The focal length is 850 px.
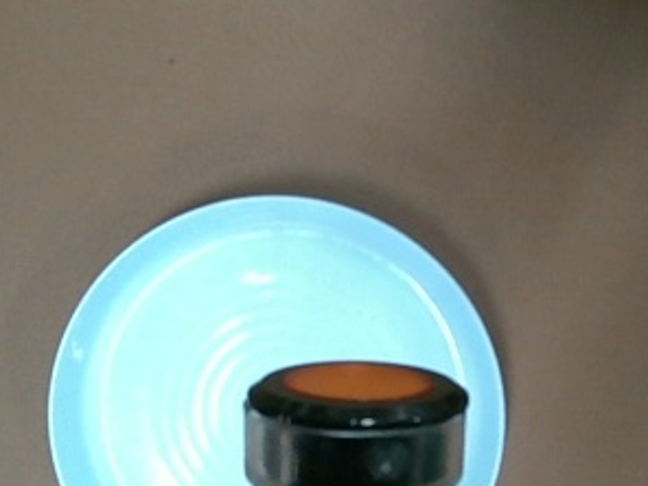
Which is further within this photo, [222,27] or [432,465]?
[222,27]

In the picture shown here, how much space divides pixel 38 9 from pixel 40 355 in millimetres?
142

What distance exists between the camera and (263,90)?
35.6 centimetres

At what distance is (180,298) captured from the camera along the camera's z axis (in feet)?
1.17

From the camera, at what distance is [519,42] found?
349mm

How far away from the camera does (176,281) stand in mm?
356

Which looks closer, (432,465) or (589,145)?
(432,465)

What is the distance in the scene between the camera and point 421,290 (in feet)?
1.15

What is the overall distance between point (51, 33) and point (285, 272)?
13.5cm

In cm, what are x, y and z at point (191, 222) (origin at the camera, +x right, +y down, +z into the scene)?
(-5.2, -0.8, 34.3)

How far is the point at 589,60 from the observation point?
348mm

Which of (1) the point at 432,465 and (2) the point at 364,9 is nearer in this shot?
(1) the point at 432,465

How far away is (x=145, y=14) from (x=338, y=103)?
86 mm

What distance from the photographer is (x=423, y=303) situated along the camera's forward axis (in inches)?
13.79

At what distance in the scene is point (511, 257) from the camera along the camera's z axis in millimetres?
356

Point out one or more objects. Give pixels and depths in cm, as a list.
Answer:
- orange switch [355, 432]: 12.5 cm

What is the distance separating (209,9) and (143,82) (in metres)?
0.04

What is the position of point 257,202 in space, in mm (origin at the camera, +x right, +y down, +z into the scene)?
(-26, -16, 341)
